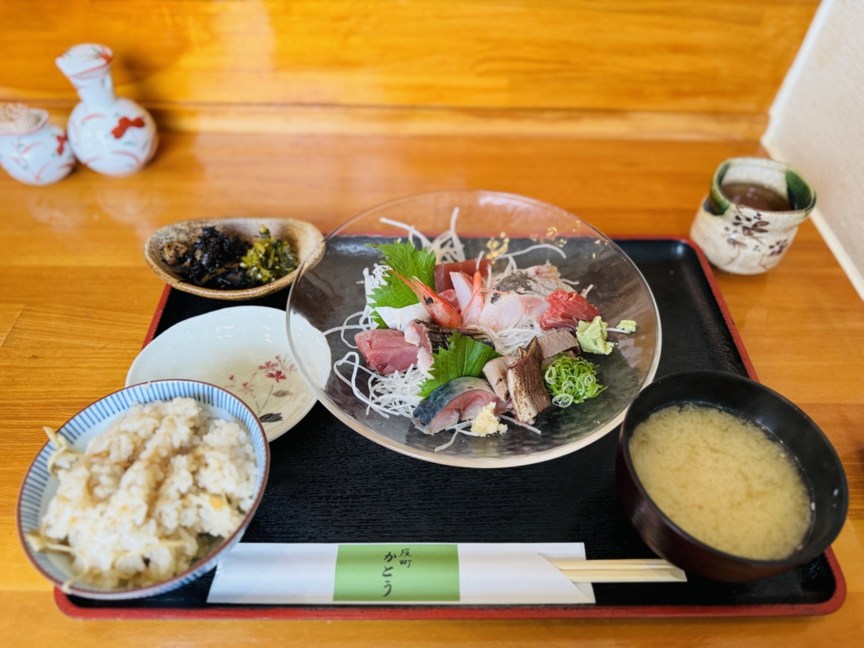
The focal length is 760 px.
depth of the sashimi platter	43 centimeters
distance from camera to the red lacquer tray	38 centimeters
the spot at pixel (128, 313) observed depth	49 centimeters
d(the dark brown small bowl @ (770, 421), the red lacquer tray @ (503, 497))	14 centimeters
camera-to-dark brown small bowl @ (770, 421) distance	37 centimeters
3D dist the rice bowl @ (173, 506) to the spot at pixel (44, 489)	6 centimeters
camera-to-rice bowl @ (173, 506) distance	33 centimeters
